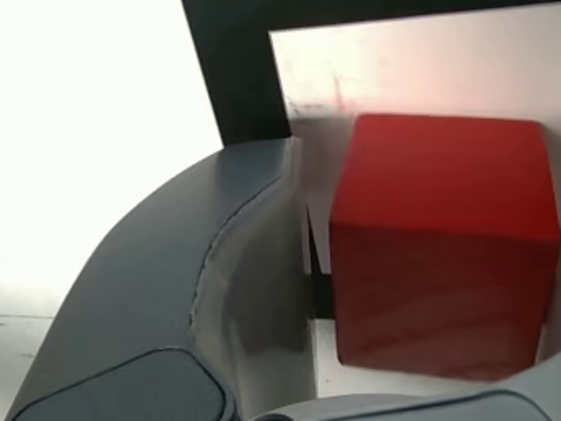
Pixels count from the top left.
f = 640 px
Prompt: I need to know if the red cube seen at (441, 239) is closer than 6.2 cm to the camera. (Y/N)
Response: N

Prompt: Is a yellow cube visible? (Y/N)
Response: N

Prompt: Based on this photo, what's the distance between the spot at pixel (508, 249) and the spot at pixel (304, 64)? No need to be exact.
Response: 6 cm

